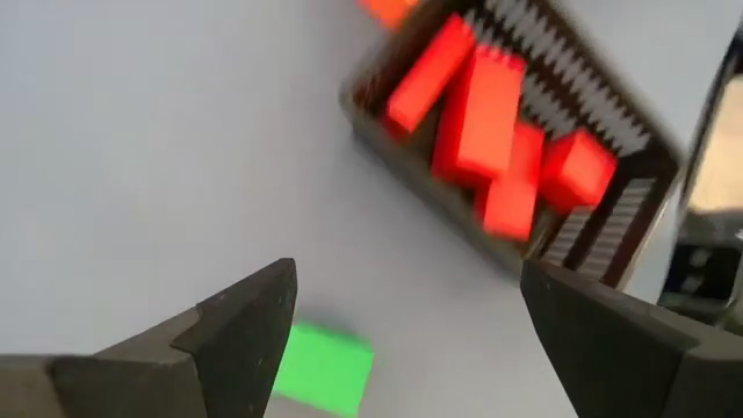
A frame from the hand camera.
**Putting the green block at (326, 360) and the pink-red block at (578, 166) in a lunchbox without changing their sideways order in the image, on which side does the green block at (326, 360) end up: left or right?**
left

**If you cut the photo vertically between the green block at (326, 360) and the pink-red block at (578, 166), would the pink-red block at (578, 166) be on the left-hand piece?**
no

